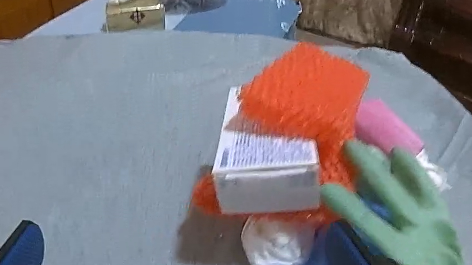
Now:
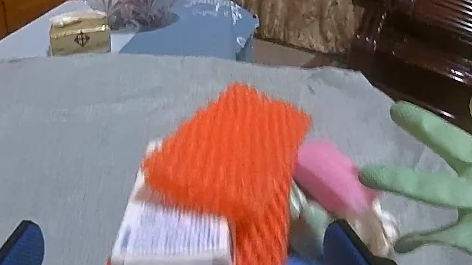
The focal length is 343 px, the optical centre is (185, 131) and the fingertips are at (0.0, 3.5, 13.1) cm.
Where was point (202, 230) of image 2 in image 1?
[294, 148]
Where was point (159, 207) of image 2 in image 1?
[251, 133]
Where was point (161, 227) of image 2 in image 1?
[256, 147]
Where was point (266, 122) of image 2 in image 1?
[334, 70]
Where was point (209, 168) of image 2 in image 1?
[296, 98]
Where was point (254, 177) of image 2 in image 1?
[333, 106]
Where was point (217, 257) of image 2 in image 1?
[309, 165]
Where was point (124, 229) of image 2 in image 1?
[222, 151]
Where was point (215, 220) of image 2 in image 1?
[304, 140]
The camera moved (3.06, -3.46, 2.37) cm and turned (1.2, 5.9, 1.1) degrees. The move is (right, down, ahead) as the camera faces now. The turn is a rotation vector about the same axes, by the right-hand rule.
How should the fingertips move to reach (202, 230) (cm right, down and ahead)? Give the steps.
In image 1: (294, 148)
Lens distortion: small
Without the rotation = (294, 148) rotated by (-1.2, -5.9, -1.1) degrees = (257, 153)
Disparity in y = 153 - 230 = -77 px
Pixels from centre = 153 - 131 = 22 px
Depth = (focal length * move down - pixels from centre * move ahead) / disparity = (343 * (-3.46) - 22 * 2.37) / (-77) = (-1186.78 - 52.14) / (-77) = -1238.92 / (-77) = 16.1 cm
Right of the camera ~ 0.8 cm
Down from the camera ~ 4.8 cm
Offset = (right, down, depth) - fingertips = (0.8, 4.8, 16.1) - (0.0, 3.5, 13.1) = (0.8, 1.3, 3.0) cm
Is that point where the fingertips would close? no
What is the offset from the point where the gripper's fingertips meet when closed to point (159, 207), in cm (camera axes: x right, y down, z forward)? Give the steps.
In image 1: (251, 133)
Lens distortion: small
Without the rotation = (251, 133) rotated by (-1.2, -5.9, -1.1) degrees = (215, 139)
Disparity in y = 139 - 207 = -68 px
Pixels from centre = 139 - 131 = 8 px
Depth = (focal length * move down - pixels from centre * move ahead) / disparity = (343 * (-3.46) - 8 * 2.37) / (-68) = (-1186.78 - 18.96) / (-68) = -1205.74 / (-68) = 17.7 cm
Right of the camera = (x - centre x) * depth / focal length = (159 - 185) * 17.7 / 343 = -1.3 cm
Down from the camera = (y - centre y) * depth / focal length = (207 - 131) * 17.7 / 343 = 3.9 cm
Offset = (right, down, depth) - fingertips = (-1.3, 3.9, 17.7) - (0.0, 3.5, 13.1) = (-1.3, 0.4, 4.6) cm
Is that point where the fingertips would close? no
